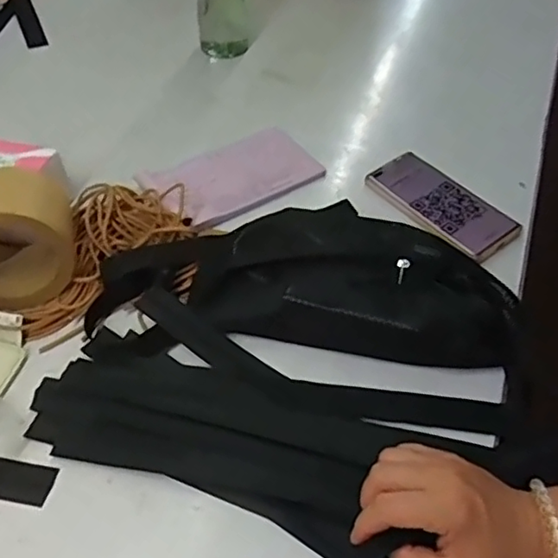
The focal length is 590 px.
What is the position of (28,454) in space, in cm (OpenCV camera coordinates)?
(-19.6, 13.7, 46.3)

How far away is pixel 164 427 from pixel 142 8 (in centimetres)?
72.1

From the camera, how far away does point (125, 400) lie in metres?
0.486

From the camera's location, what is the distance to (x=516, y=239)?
1.998ft

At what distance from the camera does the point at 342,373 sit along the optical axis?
50.9 centimetres

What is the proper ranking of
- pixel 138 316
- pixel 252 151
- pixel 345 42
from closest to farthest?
1. pixel 138 316
2. pixel 252 151
3. pixel 345 42

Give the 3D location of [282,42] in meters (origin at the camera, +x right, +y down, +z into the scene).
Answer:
(0.005, -0.358, 0.898)

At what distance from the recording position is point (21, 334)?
0.532m

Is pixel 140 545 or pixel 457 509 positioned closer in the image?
pixel 457 509

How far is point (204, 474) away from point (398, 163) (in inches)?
16.37

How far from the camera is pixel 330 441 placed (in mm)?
463

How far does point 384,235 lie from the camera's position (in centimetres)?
56.9

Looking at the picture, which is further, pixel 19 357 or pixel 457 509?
pixel 19 357

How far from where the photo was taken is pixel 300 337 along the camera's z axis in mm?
528

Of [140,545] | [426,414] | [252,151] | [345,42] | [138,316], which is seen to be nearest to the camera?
[140,545]

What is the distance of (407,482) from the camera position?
1.290 feet

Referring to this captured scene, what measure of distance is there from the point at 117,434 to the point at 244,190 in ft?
0.999

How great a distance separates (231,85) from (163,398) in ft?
1.641

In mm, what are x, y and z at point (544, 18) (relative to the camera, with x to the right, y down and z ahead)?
(414, -406, 924)

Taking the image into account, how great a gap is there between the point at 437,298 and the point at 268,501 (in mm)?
211

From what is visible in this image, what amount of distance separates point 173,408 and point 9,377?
14.8cm

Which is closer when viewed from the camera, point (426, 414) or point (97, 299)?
point (426, 414)

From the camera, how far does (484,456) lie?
18.01 inches
